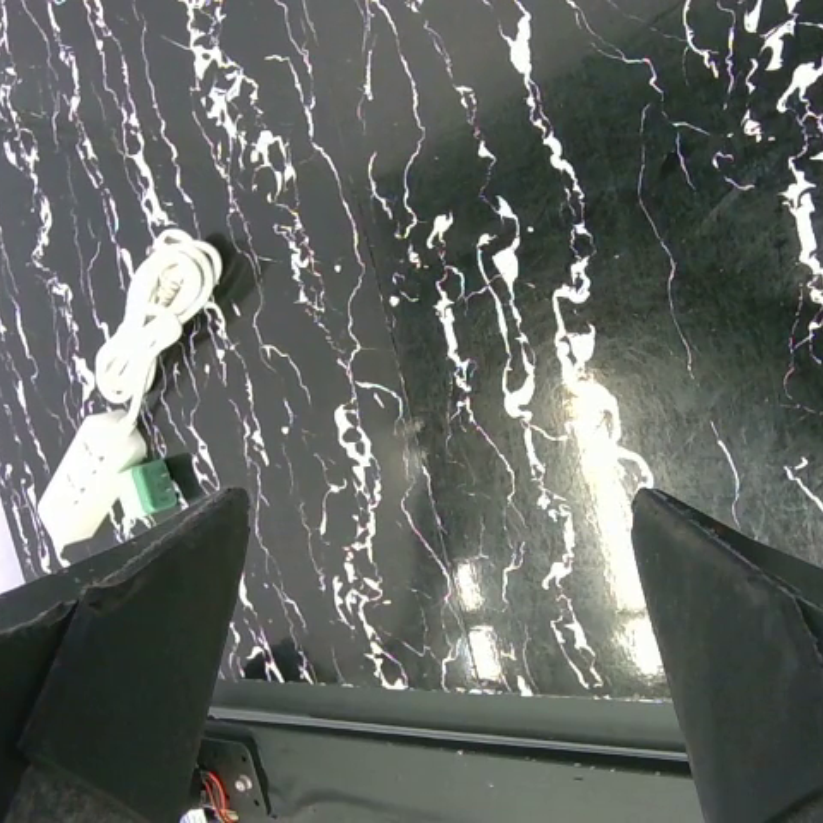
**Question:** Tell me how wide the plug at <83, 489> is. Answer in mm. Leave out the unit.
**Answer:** 59

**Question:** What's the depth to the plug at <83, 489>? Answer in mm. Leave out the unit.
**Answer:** 593

